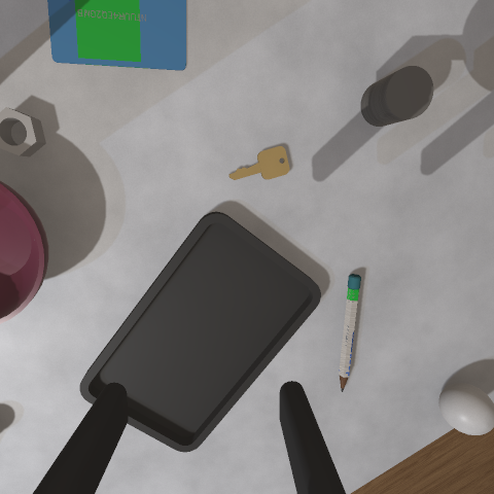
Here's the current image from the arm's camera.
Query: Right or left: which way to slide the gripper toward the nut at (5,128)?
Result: The nut at (5,128)? left.
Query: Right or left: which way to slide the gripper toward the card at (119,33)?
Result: The card at (119,33)? left.
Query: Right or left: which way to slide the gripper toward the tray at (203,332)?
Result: The tray at (203,332)? left.
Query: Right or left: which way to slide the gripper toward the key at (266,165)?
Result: The key at (266,165)? right.
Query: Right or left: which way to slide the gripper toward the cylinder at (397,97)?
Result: The cylinder at (397,97)? right.
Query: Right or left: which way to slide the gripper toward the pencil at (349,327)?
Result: The pencil at (349,327)? right.
